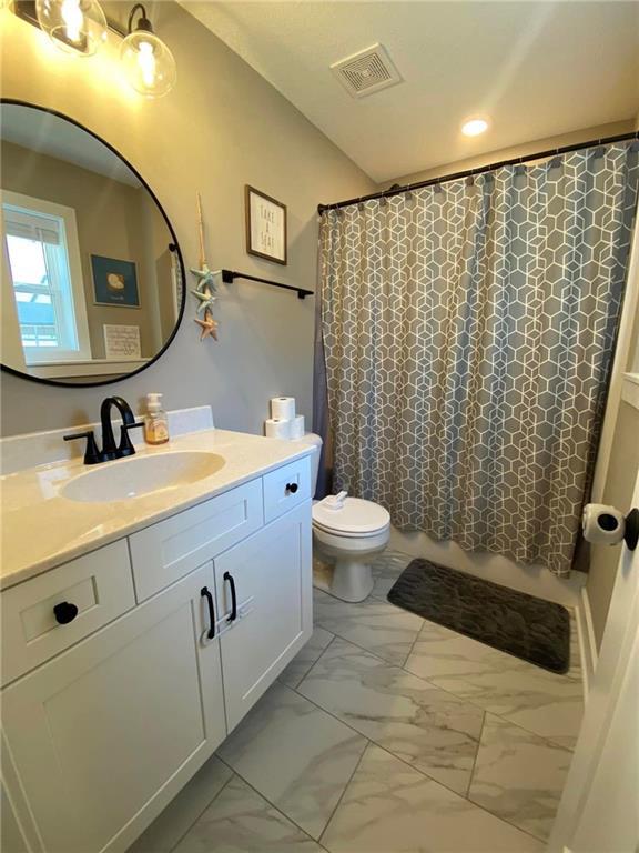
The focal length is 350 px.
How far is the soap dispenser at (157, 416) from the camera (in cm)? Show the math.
Edge pixels: (152, 393), (157, 445)
True size ≈ 18.5 cm
Size in the image = sqrt((157 - 152)^2 + (445 - 393)^2) = 52 px
Depth = focal length * true size / size in the image = 350 * 18.5 / 52 = 124.5 cm
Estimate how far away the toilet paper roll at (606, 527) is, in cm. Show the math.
Edge pixels: (581, 524), (625, 524)
True size ≈ 7.1 cm
Size in the image = 625 - 581 = 44 px
Depth = focal length * true size / size in the image = 350 * 7.1 / 44 = 56.5 cm
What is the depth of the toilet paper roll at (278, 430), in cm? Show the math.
Edge pixels: (264, 429), (289, 429)
True size ≈ 13.3 cm
Size in the image = 289 - 264 = 25 px
Depth = focal length * true size / size in the image = 350 * 13.3 / 25 = 186.2 cm
